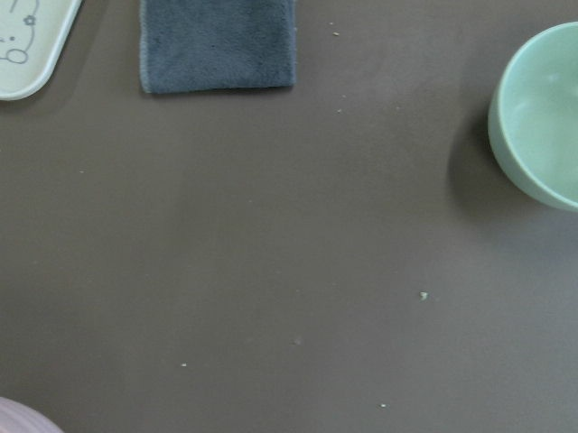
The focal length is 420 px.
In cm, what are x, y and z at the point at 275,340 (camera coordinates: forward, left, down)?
(30.4, 1.0, 9.1)

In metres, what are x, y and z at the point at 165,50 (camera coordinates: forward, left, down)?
(0.334, 0.099, -0.132)

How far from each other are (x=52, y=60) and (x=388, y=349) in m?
0.344

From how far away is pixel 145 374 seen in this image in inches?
11.82

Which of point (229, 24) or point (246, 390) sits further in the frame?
point (229, 24)

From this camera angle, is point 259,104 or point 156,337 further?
point 259,104

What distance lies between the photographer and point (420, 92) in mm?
335

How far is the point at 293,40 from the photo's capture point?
0.340m

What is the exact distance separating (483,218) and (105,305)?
29.1 centimetres

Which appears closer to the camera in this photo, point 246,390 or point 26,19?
point 246,390

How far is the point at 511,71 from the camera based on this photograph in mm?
277

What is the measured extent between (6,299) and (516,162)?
0.371m

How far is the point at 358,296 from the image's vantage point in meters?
0.308

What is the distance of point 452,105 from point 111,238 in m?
0.285

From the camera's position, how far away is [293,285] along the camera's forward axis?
1.018 feet

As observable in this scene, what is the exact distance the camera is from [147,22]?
339mm

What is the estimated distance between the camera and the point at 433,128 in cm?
33.0

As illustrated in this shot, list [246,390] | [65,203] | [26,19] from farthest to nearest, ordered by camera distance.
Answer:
[26,19]
[65,203]
[246,390]

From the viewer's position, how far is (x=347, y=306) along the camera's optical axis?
12.10 inches

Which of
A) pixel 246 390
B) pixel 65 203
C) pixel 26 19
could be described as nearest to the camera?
pixel 246 390

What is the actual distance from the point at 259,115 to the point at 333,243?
4.64 inches

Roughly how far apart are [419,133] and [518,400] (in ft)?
0.685

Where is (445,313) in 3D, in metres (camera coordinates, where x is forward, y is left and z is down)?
(0.306, -0.114, 0.072)
